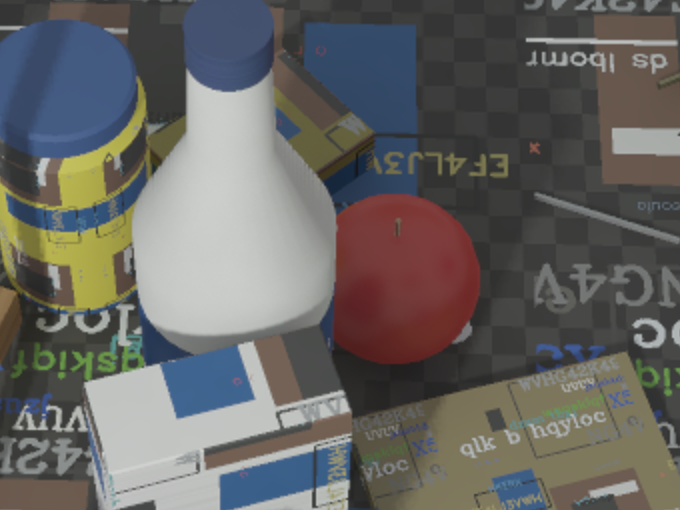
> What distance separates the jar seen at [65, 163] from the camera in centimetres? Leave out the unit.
96.2
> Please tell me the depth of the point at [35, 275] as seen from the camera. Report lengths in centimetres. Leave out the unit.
103.2
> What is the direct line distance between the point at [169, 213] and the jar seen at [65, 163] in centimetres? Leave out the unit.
14.1
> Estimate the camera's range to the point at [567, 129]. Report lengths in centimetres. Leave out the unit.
112.5
